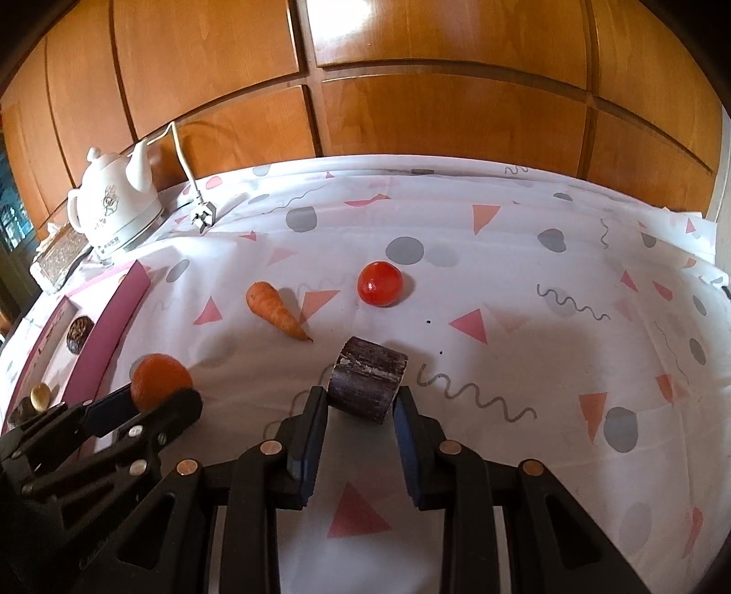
Q1. Point column 516, row 356 and point column 467, row 119: how much farther off is the second one?
[A] 12.8cm
[B] 19.2cm
A1. [A] 12.8cm

Q2. Which is farther out, point column 296, row 514 or point column 409, row 345?
[A] point column 296, row 514
[B] point column 409, row 345
A2. [B] point column 409, row 345

Q3. Less than 40cm from the camera: is that where point column 124, row 305 is?
[A] No
[B] Yes
A3. [B] Yes

Q4. Taking depth into account, what's the distance between point column 283, row 160 and point column 467, row 119?
[A] 6.3cm
[B] 26.7cm
[C] 12.9cm
A4. [B] 26.7cm

Q5. Who is nearer to the camera, point column 283, row 160 or point column 553, row 119?
[A] point column 283, row 160
[B] point column 553, row 119
A5. [B] point column 553, row 119

